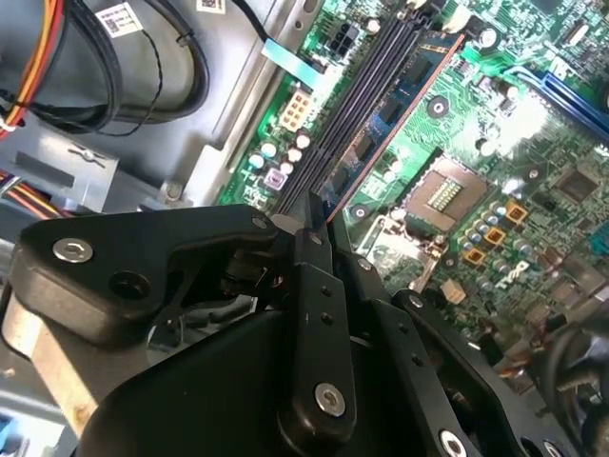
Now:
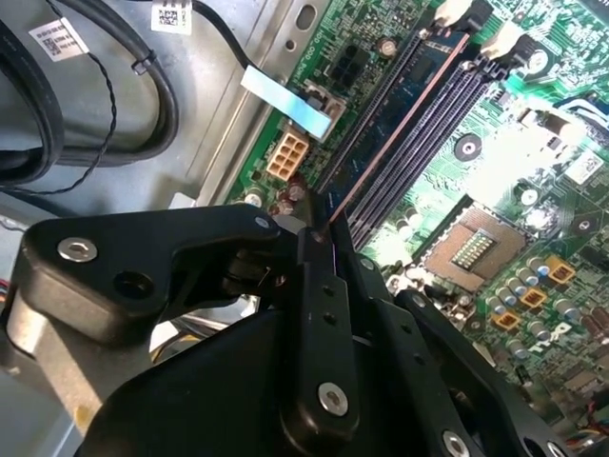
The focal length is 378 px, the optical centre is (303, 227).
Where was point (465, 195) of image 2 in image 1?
[437, 147]
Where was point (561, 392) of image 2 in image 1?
[524, 325]
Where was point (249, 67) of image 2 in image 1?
[268, 39]
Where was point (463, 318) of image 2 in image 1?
[438, 254]
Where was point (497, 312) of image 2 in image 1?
[465, 248]
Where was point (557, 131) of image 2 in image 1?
[506, 94]
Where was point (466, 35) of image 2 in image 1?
[431, 17]
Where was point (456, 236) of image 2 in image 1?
[430, 182]
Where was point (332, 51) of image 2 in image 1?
[331, 29]
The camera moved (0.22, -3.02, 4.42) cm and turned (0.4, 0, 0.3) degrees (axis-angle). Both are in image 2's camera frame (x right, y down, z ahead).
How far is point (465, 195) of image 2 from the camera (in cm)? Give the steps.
In image 1: (437, 147)
Lens distortion: small
Corrected for the turn = (437, 147) rotated by (-0.4, 0, -0.3) degrees = (436, 149)
Parallax in y = 149 - 195 = -46 px
Pixels from centre = 149 - 227 = -78 px
Depth = (focal length · move down - pixels from centre · move ahead) / parallax = (378 · (-3.02) - (-78) · 4.42) / (-46) = (-1141.56 - (-344.76)) / (-46) = -796.8 / (-46) = 17.3 cm
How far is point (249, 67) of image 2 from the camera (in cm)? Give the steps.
In image 1: (268, 39)
Lens distortion: small
Corrected for the turn = (268, 39) rotated by (-0.4, 0, -0.3) degrees = (267, 42)
Parallax in y = 42 - 67 = -25 px
Pixels from centre = 42 - 227 = -185 px
Depth = (focal length · move down - pixels from centre · move ahead) / parallax = (378 · (-3.02) - (-185) · 4.42) / (-25) = (-1141.56 - (-817.7)) / (-25) = -323.86 / (-25) = 13.0 cm
